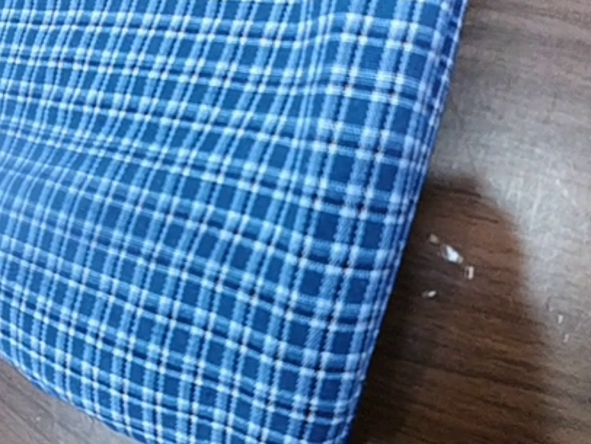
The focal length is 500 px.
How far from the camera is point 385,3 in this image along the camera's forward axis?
0.075 meters

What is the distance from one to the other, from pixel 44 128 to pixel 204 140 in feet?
0.158

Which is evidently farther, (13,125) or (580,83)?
(13,125)

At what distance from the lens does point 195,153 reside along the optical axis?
0.096m

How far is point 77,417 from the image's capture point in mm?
122

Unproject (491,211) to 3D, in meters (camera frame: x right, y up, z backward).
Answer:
(0.037, 0.002, -0.088)

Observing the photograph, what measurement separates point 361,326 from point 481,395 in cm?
3.0

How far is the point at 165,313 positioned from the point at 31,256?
0.037m

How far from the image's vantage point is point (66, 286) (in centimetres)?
9.7

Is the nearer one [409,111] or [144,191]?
[409,111]

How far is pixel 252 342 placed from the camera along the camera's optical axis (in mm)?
84

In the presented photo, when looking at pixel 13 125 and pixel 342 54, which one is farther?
pixel 13 125

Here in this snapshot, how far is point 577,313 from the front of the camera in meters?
0.081

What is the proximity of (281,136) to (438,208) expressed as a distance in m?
0.033

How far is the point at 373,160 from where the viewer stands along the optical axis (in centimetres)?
7.7

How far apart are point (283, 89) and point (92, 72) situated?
0.051 meters

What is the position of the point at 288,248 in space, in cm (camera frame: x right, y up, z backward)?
(-0.1, -0.4, -8.2)

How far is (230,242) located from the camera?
0.088 m

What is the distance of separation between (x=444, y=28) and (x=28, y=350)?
0.108 metres

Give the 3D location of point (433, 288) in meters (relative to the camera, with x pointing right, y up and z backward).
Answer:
(0.026, -0.013, -0.091)

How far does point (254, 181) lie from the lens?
89mm
